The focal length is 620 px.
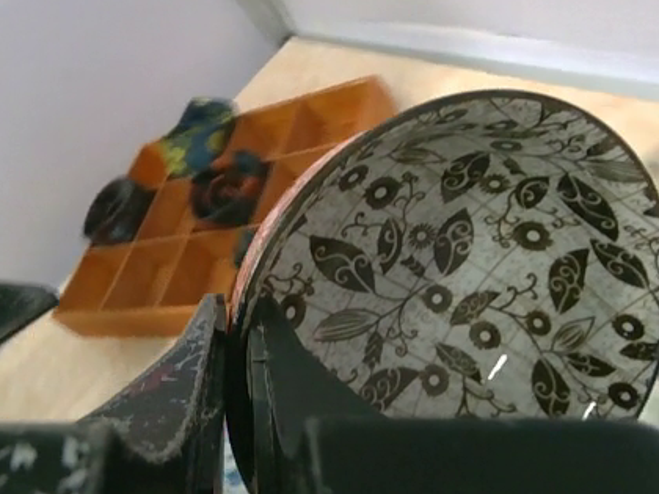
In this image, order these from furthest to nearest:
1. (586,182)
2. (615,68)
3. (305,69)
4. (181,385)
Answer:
1. (305,69)
2. (615,68)
3. (586,182)
4. (181,385)

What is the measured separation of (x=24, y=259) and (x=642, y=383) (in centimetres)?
78.3

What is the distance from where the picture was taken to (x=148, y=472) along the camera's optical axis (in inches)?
1.35

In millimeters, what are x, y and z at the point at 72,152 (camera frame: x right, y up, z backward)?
(-338, 124, -774)

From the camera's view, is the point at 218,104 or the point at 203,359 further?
the point at 218,104

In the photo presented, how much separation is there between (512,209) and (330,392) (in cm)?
10.4

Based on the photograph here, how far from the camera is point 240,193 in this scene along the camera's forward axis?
1.843 feet

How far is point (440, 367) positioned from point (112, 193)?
57.9 cm

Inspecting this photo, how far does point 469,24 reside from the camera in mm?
627

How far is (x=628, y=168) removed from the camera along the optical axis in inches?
6.34

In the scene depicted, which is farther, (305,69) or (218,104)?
(305,69)

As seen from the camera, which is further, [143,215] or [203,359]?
[143,215]

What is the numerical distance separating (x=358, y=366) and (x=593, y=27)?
1.514 ft

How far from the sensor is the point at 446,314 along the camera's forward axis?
179 millimetres

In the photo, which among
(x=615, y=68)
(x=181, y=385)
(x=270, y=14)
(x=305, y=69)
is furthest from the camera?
(x=270, y=14)

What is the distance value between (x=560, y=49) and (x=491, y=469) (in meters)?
0.59

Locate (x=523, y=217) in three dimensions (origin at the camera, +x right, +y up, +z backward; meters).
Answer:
(0.053, 0.008, -0.175)

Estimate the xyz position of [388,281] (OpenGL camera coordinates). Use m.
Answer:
(0.016, -0.009, -0.172)

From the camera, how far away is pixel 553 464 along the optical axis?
35 millimetres

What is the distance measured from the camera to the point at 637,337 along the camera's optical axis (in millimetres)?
173

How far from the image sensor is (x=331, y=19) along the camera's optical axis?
805 millimetres

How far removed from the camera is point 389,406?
0.17m

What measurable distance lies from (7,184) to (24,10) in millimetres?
215
